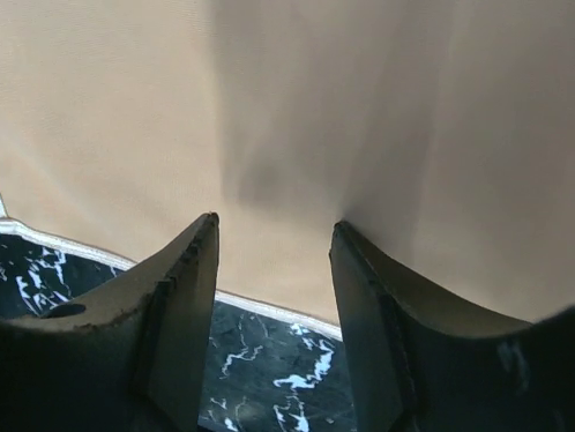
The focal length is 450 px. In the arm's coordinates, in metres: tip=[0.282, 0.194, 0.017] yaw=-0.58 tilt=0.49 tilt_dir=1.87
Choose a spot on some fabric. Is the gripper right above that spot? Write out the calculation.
Fabric: at (405, 62)
Where the gripper would land: (278, 218)
Error right in the picture ~ 0.034 m
Error up in the picture ~ 0.059 m
Picture right, in the arm's axes = (cos(yaw), sin(yaw)) = (cos(-0.58), sin(-0.58)) = (0.836, -0.548)
Picture up, in the arm's axes = (-sin(yaw), cos(yaw)) = (0.548, 0.836)
Move = error right * picture right + error up * picture up = 0.034 * (0.836, -0.548) + 0.059 * (0.548, 0.836) = (0.061, 0.031) m
Target = tip + move = (0.282, 0.194) + (0.061, 0.031) = (0.343, 0.225) m
Distance to move = sqrt(0.061**2 + 0.031**2) = 0.068 m
Lined up (within 0.02 m)? 0.068 >= 0.02, so no
